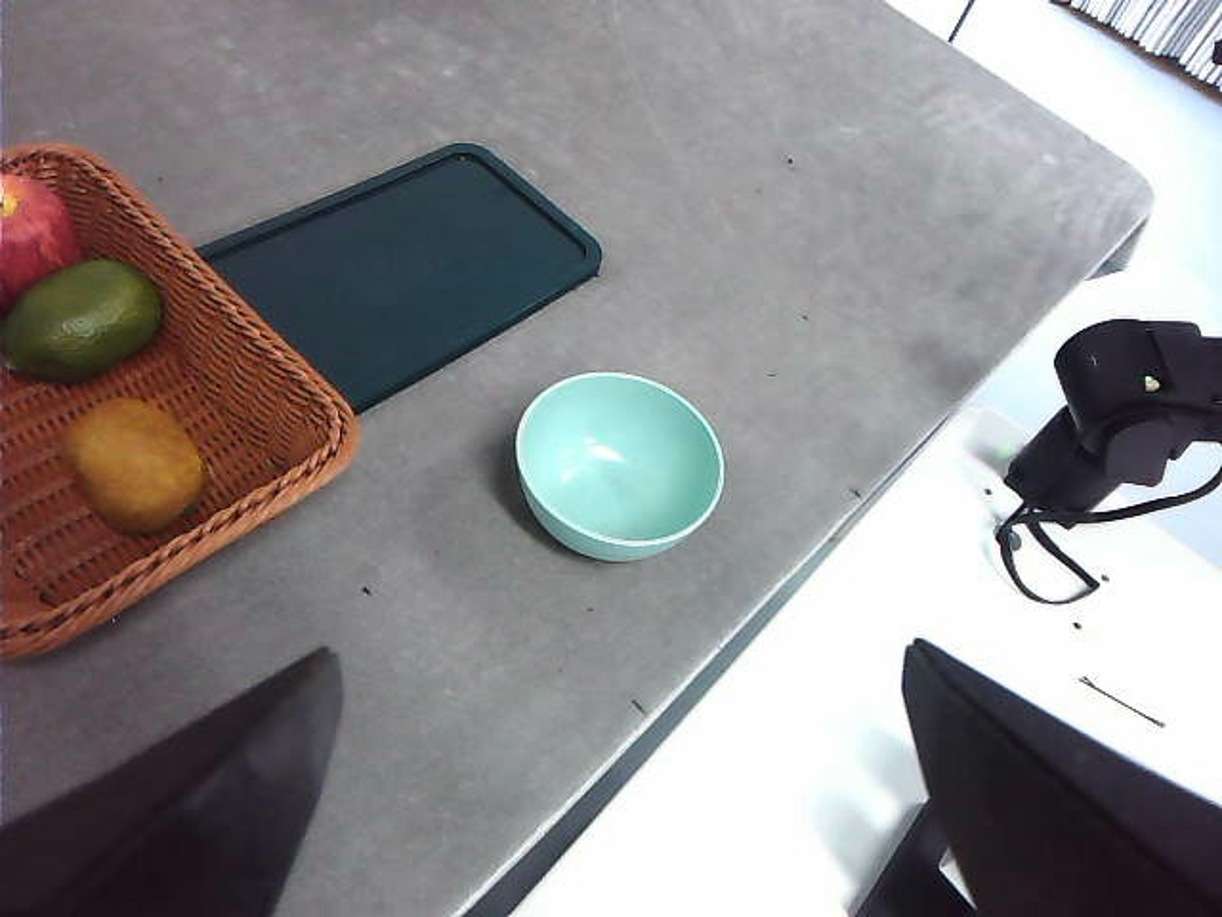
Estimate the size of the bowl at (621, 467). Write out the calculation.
Real size: about 12.4 cm
Opposite edges: (518, 467), (722, 467)
Size in pixels = 722 - 518 = 204 px
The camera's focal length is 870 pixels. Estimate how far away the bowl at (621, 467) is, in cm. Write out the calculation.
Distance = focal length * real size / size in pixels = 870 * 12.4 / 204 = 52.9 cm
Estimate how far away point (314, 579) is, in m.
0.465
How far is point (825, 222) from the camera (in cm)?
75.6
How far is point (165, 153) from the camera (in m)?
0.624
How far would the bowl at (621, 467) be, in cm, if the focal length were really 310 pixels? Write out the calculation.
Distance = focal length * real size / size in pixels = 310 * 12.4 / 204 = 18.8 cm
